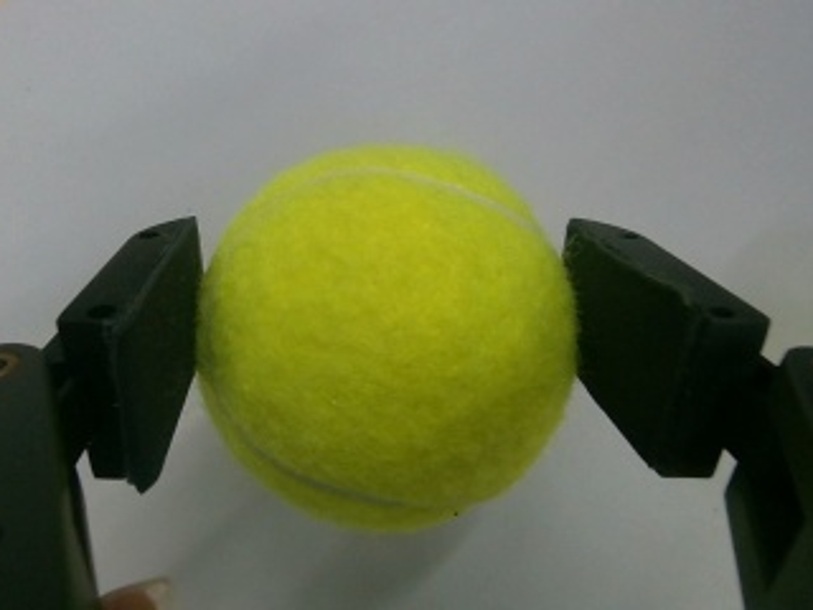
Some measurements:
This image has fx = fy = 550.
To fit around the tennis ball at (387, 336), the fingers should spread 0.068 m.
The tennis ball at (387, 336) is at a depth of 0.086 m.
